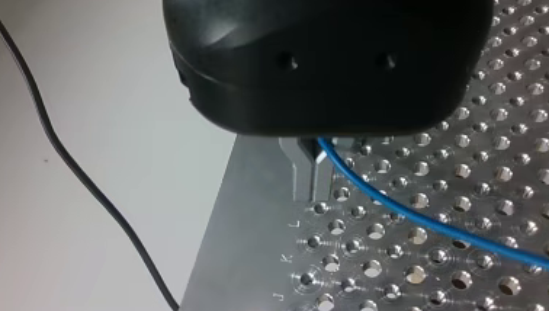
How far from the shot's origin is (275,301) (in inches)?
8.44

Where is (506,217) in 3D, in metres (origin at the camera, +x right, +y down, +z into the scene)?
(0.113, 0.030, 0.215)

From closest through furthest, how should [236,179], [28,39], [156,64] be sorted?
1. [236,179]
2. [156,64]
3. [28,39]

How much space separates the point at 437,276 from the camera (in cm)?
20.5

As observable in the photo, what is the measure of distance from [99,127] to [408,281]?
23.3 centimetres

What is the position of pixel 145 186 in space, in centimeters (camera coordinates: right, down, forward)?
(-8.1, 2.0, 27.9)

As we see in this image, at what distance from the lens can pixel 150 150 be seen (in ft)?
0.96

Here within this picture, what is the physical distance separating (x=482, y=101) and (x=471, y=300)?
12.0cm

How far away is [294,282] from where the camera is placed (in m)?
0.22

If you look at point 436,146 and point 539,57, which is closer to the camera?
point 436,146

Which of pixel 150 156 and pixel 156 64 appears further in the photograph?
pixel 156 64

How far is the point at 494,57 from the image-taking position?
274 millimetres

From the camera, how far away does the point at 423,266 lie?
209 millimetres

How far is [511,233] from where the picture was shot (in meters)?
0.21

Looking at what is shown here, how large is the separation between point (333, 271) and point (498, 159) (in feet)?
0.35

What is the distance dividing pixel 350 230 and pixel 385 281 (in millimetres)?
31

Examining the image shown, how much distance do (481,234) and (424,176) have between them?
0.134ft

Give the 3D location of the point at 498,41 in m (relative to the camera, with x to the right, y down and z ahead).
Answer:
(0.143, -0.072, 0.282)

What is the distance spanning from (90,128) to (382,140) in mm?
205

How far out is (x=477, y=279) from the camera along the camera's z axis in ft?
0.66

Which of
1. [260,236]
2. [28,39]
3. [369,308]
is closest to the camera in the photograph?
[369,308]

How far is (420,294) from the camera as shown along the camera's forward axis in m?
0.20

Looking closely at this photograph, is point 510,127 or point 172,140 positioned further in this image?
point 172,140
